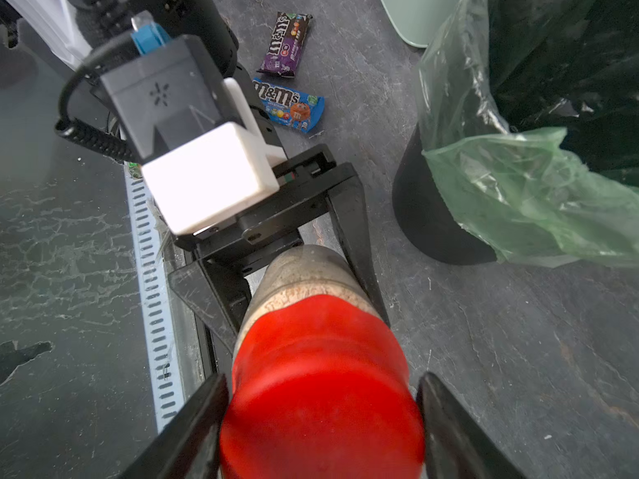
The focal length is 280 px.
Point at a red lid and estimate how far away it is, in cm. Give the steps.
Pixel: (322, 416)
Opposite edges: (233, 387), (408, 387)
Size in the image = 408 - 233 = 175 px
Physical size ≈ 5.2 cm
Depth = focal length × physical size / size in the image = 280 × 5.2 / 175 = 8.3 cm
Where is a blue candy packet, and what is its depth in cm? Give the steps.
Pixel: (294, 108)
Opposite edges: (280, 124), (290, 88)
Size in the image = √((290 - 280)² + (124 - 88)²) = 37 px
Physical size ≈ 5.5 cm
Depth = focal length × physical size / size in the image = 280 × 5.5 / 37 = 41.6 cm
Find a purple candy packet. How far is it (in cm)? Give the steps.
Pixel: (280, 62)
Opposite edges: (275, 75), (293, 13)
Size in the image = √((293 - 275)² + (75 - 13)²) = 65 px
Physical size ≈ 10.6 cm
Depth = focal length × physical size / size in the image = 280 × 10.6 / 65 = 45.7 cm
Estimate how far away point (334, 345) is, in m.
0.082
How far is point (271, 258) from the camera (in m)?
0.188
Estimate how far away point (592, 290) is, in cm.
35.6
